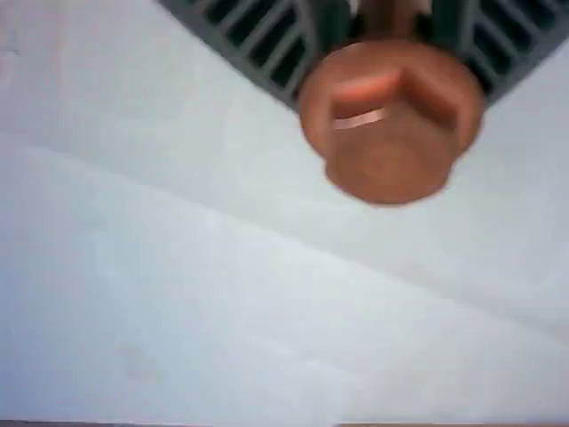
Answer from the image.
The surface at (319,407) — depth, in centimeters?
About 27 cm

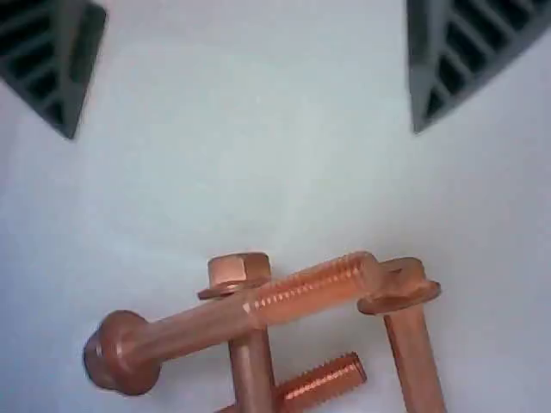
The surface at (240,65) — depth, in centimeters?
About 22 cm

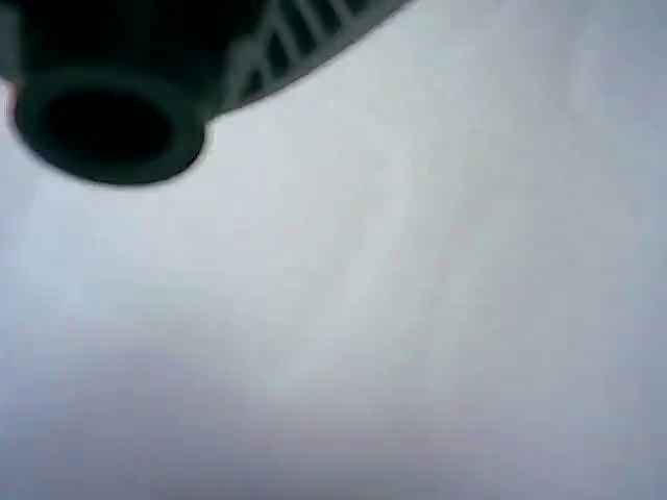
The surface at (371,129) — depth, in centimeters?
About 17 cm

